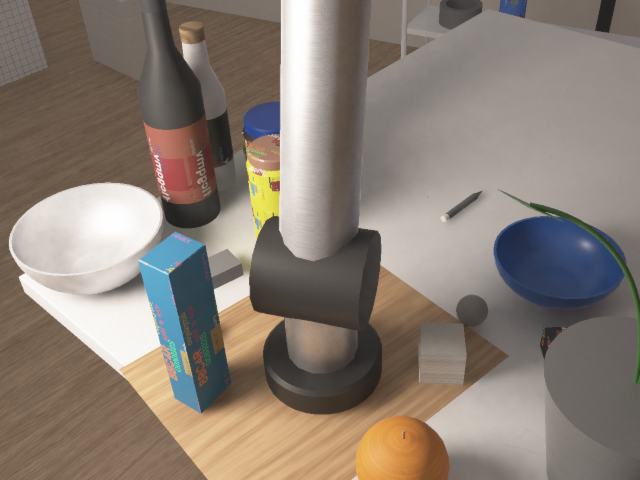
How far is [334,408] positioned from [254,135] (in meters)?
0.367

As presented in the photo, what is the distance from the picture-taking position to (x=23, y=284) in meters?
0.895

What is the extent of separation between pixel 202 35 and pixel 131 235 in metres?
0.268

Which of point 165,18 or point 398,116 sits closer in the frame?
point 165,18

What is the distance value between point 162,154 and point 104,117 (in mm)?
2410

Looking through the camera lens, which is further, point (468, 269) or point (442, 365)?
point (468, 269)

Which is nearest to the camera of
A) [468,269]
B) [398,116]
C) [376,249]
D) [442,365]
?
[376,249]

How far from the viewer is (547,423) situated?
23.23 inches

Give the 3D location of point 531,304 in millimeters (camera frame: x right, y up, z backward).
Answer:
(240, -73, -815)

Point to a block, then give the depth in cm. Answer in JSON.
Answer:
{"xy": [224, 268], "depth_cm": 85.6}

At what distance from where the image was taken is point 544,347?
0.748m

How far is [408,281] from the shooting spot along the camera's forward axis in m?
0.854

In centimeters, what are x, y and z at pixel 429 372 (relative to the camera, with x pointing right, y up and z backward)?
(11.0, -13.3, -72.1)

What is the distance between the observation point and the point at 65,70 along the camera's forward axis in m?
3.517

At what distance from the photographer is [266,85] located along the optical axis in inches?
130.00

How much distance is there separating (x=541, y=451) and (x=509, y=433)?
3.3 cm

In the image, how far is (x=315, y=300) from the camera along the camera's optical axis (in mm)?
627

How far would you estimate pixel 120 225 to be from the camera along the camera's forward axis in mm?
931
